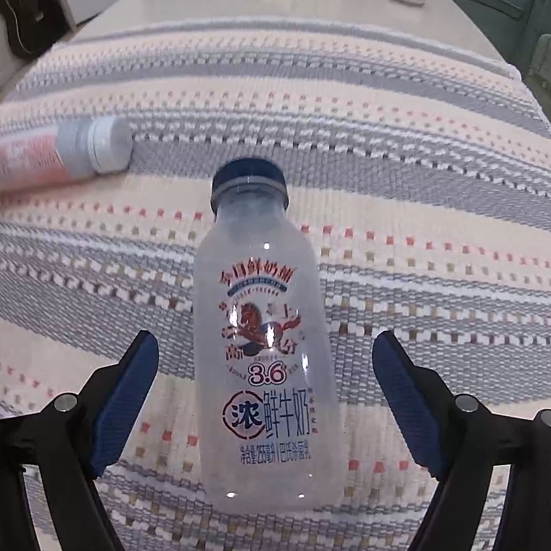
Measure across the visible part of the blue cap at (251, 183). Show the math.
True size: about 3.7 cm
Opposite edges: (212, 186), (285, 181)
Size in pixels = sqrt((285 - 212)^2 + (186 - 181)^2) = 73 px
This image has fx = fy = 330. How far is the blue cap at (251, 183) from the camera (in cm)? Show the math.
Depth = focal length * true size / size in pixels = 330 * 3.7 / 73 = 16.7 cm
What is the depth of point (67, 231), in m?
0.191
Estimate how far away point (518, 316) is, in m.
0.153
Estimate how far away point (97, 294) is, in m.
0.171
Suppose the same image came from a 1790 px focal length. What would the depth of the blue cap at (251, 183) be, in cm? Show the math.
Depth = focal length * true size / size in pixels = 1790 * 3.7 / 73 = 90.7 cm
